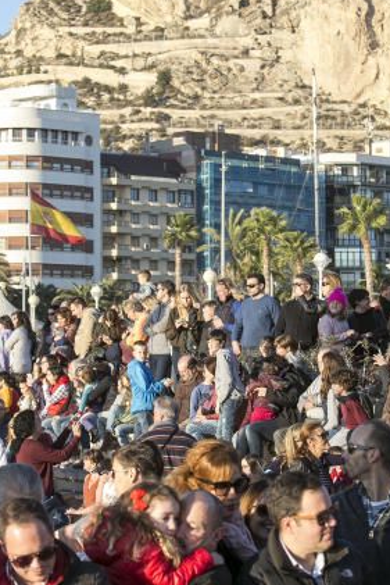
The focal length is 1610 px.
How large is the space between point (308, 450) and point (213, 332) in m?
6.52

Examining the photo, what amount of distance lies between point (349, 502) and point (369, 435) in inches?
14.9

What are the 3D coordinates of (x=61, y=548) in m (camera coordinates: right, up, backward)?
(-0.48, -0.92, -5.80)

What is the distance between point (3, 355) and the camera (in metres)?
19.6

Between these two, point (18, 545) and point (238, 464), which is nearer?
point (18, 545)

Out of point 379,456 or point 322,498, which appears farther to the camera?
point 379,456

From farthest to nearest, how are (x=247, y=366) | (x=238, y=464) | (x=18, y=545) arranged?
(x=247, y=366)
(x=238, y=464)
(x=18, y=545)

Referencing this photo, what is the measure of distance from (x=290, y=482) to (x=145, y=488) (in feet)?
1.87

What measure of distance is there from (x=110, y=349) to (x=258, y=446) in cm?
573

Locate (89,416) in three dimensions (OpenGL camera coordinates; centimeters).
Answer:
(-106, -124, -1620)

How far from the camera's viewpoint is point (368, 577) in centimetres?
674

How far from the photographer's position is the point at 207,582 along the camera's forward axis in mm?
6008

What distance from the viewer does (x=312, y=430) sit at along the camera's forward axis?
842 cm

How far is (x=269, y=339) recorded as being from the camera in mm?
15628

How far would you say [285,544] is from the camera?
6263 millimetres

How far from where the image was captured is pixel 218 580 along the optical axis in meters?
6.05

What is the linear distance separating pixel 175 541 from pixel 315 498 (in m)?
0.58

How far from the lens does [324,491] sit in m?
6.26

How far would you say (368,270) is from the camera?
77412mm

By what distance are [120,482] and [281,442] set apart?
205 cm

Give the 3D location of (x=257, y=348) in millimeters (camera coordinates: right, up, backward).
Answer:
(658, -585, -17018)

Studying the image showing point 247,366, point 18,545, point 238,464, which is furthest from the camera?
point 247,366

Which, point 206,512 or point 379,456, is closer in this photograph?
point 206,512
